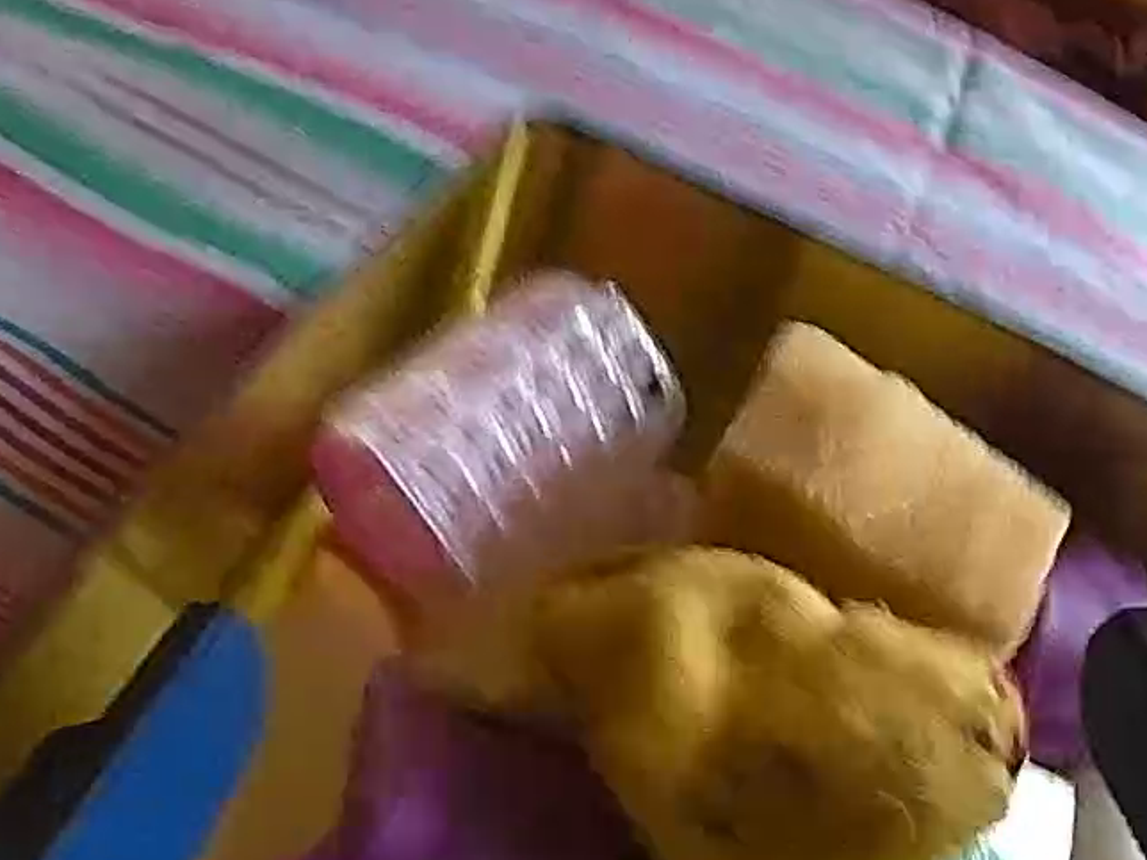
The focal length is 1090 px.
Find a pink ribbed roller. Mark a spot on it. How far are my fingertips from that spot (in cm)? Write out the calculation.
Where the fingertips would meet: at (661, 585), depth ≈ 13.1 cm
Pink ribbed roller: at (496, 430), depth ≈ 18.3 cm
Forward = object depth - fingertip depth = 18.3 - 13.1 = 5.2 cm
Right of the fingertips ≈ -2.8 cm
Down from the fingertips ≈ -1.3 cm
Straight-line distance = √(forward² + right² + down²) = √(5.2² + (-2.8)² + (-1.3)²) = 6.0 cm
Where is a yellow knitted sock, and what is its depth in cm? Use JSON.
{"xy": [789, 771], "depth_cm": 13.4}
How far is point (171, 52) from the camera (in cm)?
27.1
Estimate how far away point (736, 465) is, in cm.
17.5
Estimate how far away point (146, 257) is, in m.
0.224
